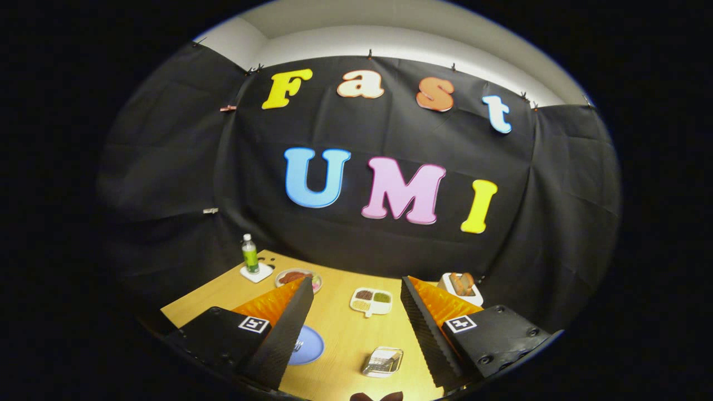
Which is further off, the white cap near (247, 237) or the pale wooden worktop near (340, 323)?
The white cap
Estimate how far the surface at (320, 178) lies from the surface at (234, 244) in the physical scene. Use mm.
849 mm
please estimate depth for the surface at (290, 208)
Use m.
0.924 m
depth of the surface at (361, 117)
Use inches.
30.7 in
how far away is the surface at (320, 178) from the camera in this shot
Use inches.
34.1 in
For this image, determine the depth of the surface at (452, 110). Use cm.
70.9 cm
